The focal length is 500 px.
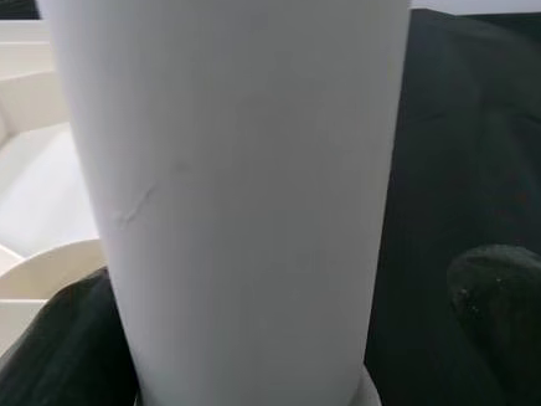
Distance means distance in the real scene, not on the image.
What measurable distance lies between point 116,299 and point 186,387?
0.050ft

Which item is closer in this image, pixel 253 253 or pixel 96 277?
pixel 253 253

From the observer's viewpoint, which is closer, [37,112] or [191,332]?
[191,332]

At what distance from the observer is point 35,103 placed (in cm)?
30.7

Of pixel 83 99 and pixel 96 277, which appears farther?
pixel 96 277

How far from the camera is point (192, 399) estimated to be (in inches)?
2.54

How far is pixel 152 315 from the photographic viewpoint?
60mm

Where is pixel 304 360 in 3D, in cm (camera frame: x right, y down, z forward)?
(0.4, 2.0, 6.3)

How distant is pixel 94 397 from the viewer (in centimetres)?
6.3

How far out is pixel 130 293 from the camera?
0.199ft

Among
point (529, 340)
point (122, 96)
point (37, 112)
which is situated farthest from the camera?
point (37, 112)

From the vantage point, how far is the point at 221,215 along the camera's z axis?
0.173 feet

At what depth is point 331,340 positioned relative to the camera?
0.212ft

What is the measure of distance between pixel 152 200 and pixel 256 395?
0.096ft

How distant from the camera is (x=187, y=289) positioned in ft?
0.185

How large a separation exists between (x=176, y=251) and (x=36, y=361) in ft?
0.080

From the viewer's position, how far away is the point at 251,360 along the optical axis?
0.199 feet

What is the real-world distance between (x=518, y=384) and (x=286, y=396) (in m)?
0.036

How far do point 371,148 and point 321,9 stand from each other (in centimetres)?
1.6

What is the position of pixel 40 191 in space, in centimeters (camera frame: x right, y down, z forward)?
(-12.3, -0.6, 26.3)

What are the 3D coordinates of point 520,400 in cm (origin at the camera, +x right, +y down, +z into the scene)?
(3.8, 3.0, 7.3)

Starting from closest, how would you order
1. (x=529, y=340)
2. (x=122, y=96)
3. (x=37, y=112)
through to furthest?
(x=122, y=96), (x=529, y=340), (x=37, y=112)
